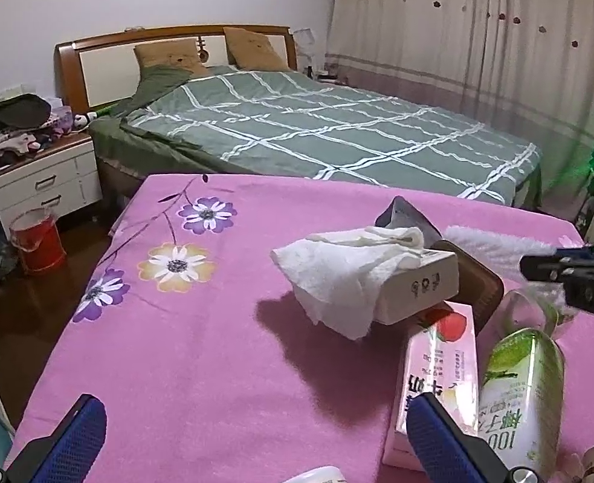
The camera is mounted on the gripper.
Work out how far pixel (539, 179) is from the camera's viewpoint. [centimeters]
About 188.3 centimeters
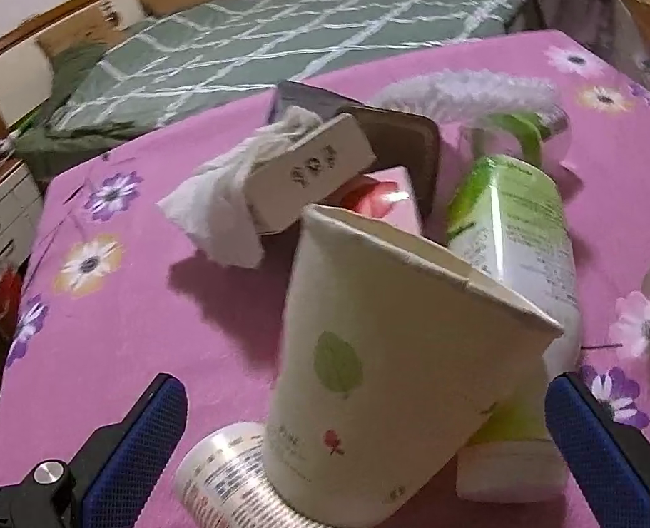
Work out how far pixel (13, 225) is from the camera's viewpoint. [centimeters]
About 153.3 centimeters
